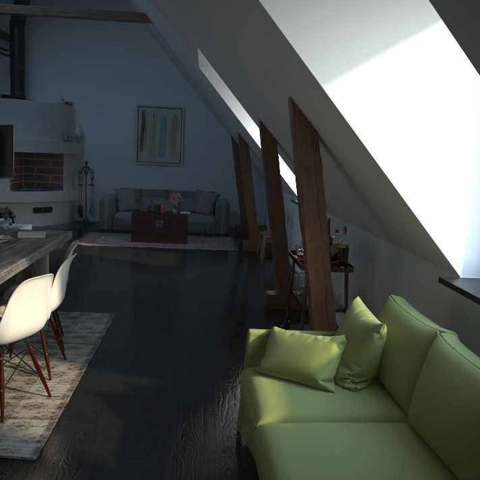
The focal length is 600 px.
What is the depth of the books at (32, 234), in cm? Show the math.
Opposite edges: (17, 234), (46, 234)
Actual span ≈ 23.0 cm
Span in pixels = 46 - 17 = 29 px
Distance from the camera = focal length * actual span / span in pixels = 600 * 23.0 / 29 = 475.9 cm
